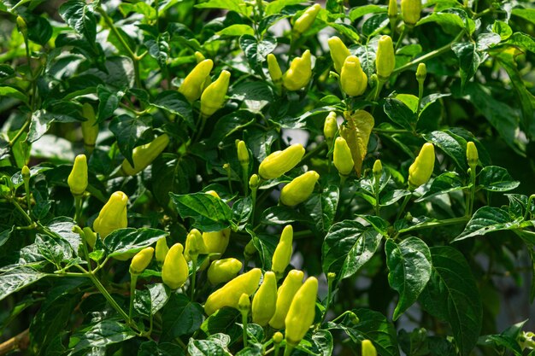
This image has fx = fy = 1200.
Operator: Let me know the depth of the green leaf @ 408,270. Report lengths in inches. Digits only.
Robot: 30.9
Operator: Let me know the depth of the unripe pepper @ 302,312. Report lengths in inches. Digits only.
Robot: 28.3
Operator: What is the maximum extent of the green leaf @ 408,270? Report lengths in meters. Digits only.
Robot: 0.054
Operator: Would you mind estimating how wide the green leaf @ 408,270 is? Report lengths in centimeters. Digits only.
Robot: 2.8
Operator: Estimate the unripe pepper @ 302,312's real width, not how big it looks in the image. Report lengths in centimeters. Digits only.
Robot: 1.6
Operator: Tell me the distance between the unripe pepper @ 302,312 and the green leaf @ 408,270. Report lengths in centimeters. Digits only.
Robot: 10.0
